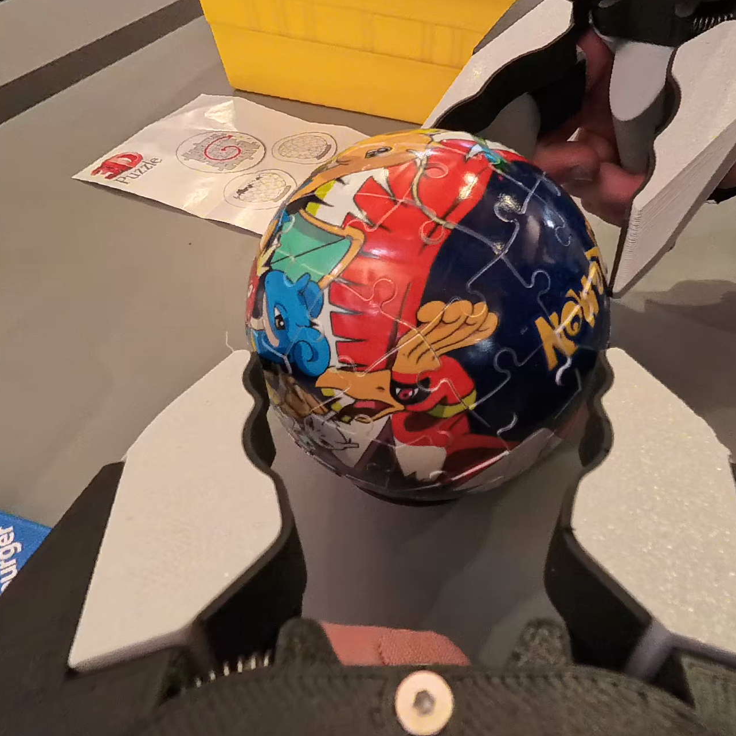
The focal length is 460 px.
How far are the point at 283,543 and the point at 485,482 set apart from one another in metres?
0.079

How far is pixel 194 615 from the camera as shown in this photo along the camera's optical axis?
0.208ft

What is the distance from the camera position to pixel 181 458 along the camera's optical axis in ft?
0.297

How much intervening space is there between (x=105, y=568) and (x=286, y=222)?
9.2 centimetres

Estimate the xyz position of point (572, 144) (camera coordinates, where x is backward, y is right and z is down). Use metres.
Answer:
(-0.211, 0.099, -0.106)

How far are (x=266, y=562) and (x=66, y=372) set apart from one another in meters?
0.229

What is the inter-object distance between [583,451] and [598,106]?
0.615 feet

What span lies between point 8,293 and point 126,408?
0.114 metres

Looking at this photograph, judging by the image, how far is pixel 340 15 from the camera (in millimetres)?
359

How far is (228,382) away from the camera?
0.112 meters

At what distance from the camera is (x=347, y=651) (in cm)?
16.9

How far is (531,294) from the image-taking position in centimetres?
11.0

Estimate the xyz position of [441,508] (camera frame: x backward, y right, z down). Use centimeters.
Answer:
(-20.1, 3.4, 6.3)

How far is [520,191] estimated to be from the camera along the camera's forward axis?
11.7cm

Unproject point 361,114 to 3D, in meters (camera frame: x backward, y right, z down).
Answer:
(-0.420, -0.001, -0.222)

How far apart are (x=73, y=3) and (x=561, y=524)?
737mm

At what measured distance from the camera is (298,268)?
0.398 feet

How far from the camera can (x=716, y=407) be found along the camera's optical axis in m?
0.226
